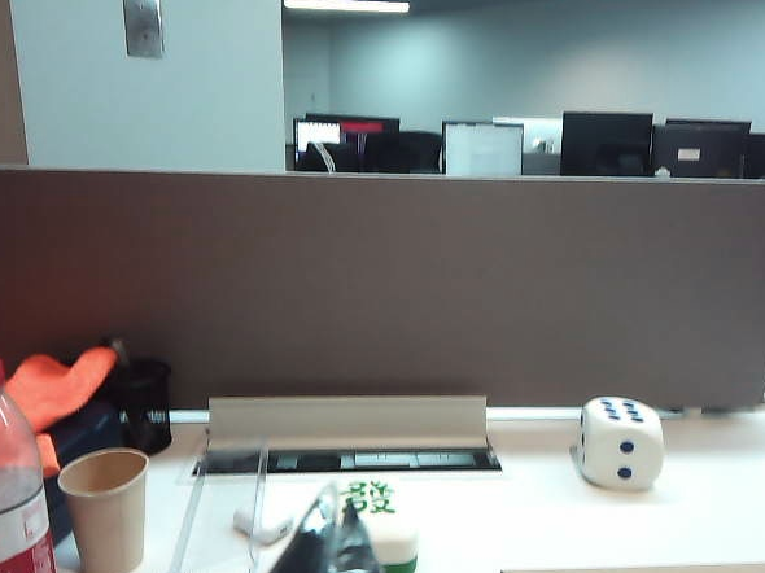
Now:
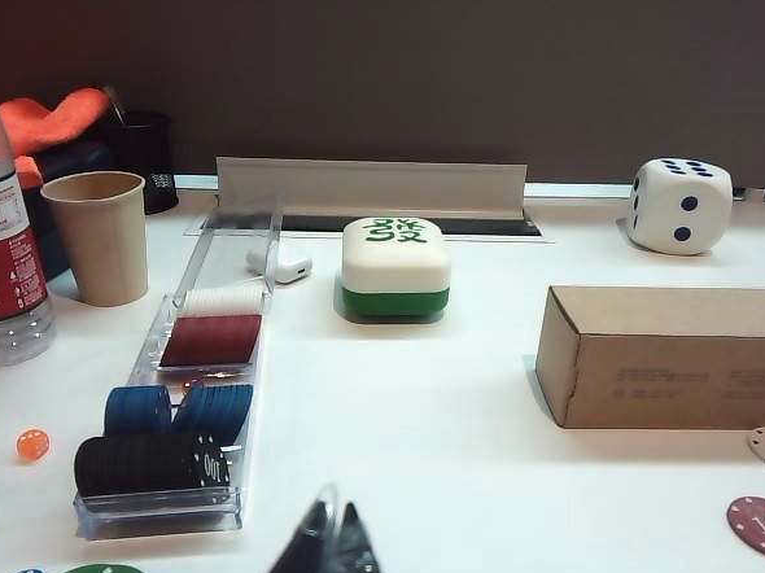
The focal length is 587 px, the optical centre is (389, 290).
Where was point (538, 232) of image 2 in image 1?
[499, 466]
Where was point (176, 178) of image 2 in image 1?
[171, 414]
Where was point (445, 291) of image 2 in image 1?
[413, 560]
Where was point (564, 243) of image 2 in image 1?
[522, 478]
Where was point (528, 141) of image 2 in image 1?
[486, 374]
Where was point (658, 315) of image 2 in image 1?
out of view
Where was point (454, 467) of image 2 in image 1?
out of view
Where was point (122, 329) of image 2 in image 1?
out of view
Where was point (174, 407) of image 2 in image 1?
out of view
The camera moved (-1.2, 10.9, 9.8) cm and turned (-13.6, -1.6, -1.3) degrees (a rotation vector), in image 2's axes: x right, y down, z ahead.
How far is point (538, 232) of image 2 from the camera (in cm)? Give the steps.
Same point in image 1: (499, 466)
Lens distortion: small
Without the rotation = (499, 466) rotated by (13.6, 1.6, 1.3) degrees = (509, 325)
Shift in y = 325 - 232 = 93 px
Pixels from centre = 325 - 290 = 35 px
Depth = (focal length * move down - pixels from centre * move ahead) / shift = (587 * 10.9 - 35 * 9.8) / 93 = (6398.3 - 343) / 93 = 6055.3 / 93 = 65.1 cm
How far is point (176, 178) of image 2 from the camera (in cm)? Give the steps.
Same point in image 1: (171, 414)
Lens distortion: small
Without the rotation = (171, 414) rotated by (13.6, 1.6, 1.3) degrees = (193, 268)
Shift in y = 268 - 178 = 90 px
Pixels from centre = 268 - 290 = -22 px
Depth = (focal length * move down - pixels from centre * move ahead) / shift = (587 * 10.9 - (-22) * 9.8) / 90 = (6398.3 - (-215.6)) / 90 = 6613.9 / 90 = 73.5 cm
